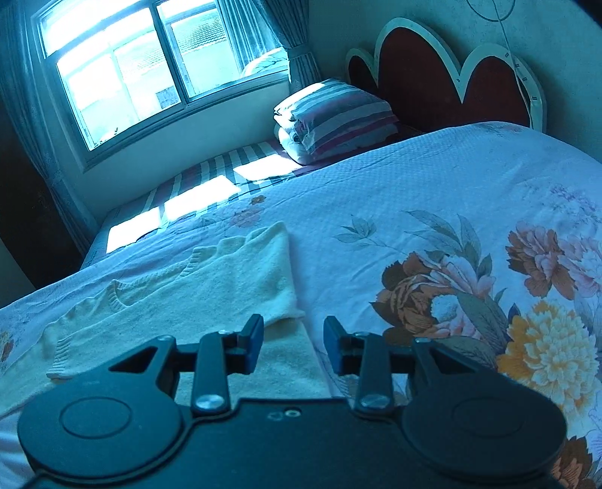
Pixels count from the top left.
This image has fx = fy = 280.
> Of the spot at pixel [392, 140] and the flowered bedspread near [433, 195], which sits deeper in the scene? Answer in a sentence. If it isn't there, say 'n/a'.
Measured from the camera, the farther of the spot at pixel [392, 140] and the flowered bedspread near [433, 195] is the spot at pixel [392, 140].
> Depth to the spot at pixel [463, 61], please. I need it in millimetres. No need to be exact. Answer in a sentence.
Looking through the camera, the spot at pixel [463, 61] is about 748 millimeters away.
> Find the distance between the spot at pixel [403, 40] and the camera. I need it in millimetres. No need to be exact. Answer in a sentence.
Seen from the camera, the spot at pixel [403, 40] lies at a depth of 930 millimeters.
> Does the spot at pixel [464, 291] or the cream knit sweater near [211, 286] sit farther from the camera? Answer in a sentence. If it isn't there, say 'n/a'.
Of the spot at pixel [464, 291] and the cream knit sweater near [211, 286], the more remote from the camera is the cream knit sweater near [211, 286].
